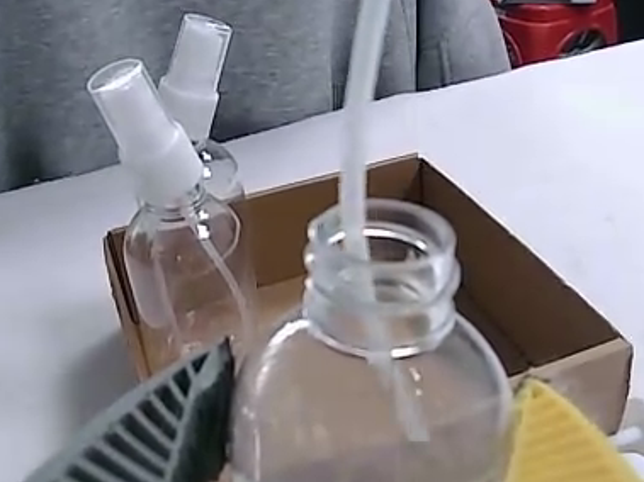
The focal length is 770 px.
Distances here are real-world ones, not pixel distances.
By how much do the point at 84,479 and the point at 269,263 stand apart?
0.277 metres

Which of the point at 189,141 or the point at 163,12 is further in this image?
the point at 163,12

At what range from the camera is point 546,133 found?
492 millimetres

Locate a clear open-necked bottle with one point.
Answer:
(371, 389)

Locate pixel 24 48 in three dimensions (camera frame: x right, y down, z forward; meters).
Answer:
(-0.167, -0.109, 0.424)

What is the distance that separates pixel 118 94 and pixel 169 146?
0.075ft

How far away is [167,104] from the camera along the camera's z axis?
0.870ft

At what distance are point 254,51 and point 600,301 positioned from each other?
262mm

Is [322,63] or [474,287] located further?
[322,63]

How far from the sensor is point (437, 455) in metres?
0.111

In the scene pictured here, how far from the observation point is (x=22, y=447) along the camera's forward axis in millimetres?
294

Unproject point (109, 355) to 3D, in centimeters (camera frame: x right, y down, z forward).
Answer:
(-9.3, 5.0, 33.5)

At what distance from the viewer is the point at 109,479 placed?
0.298 feet

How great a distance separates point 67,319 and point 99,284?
2.8 cm

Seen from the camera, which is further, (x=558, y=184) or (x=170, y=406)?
(x=558, y=184)

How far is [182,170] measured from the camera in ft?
0.795

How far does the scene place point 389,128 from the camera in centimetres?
51.4

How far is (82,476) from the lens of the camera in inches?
3.54
